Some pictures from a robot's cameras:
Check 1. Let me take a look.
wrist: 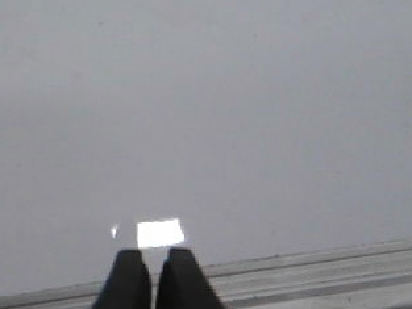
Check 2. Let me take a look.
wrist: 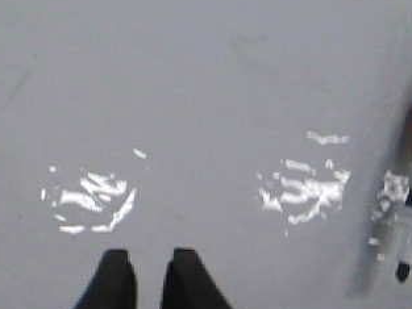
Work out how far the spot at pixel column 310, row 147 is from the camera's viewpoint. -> 27.8 cm.
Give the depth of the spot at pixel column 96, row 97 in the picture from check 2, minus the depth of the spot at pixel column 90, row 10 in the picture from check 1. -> 3.2 cm.
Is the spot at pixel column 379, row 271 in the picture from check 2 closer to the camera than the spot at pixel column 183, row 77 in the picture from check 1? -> No.
